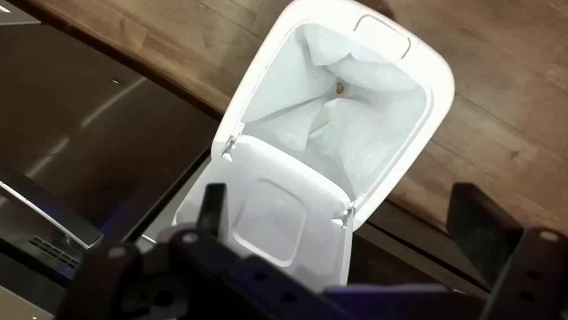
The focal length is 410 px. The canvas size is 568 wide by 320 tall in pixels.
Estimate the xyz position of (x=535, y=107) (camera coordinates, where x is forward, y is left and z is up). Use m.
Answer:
(1.150, -0.677, 0.142)

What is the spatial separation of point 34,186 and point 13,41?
0.621 m

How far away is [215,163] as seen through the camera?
27.30 inches

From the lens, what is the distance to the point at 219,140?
748 millimetres

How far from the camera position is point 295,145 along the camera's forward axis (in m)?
0.833

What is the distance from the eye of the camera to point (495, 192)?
1.259m

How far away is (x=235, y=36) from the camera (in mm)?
1211

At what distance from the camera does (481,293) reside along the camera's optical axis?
3.487 ft

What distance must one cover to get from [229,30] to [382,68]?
1.832 ft

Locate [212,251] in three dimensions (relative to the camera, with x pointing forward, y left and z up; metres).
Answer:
(0.109, 0.019, -0.024)

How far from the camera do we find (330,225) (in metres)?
0.706

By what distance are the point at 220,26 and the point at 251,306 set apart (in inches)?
47.84

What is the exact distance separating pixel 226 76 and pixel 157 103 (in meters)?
0.255

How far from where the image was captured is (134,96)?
105.3 centimetres

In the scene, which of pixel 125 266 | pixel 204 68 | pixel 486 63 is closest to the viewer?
pixel 125 266

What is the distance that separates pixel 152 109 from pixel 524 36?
971mm

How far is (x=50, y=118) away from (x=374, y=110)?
68.0 cm

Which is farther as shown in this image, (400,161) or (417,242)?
(417,242)

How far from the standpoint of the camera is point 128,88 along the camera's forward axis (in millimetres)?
1076

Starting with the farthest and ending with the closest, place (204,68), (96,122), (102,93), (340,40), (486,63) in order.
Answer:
(204,68), (486,63), (102,93), (96,122), (340,40)

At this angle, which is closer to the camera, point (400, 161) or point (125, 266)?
point (125, 266)

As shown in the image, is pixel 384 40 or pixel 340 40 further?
pixel 340 40

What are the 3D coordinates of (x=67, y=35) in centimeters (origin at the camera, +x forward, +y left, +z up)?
(117.9, 63.6, 36.7)
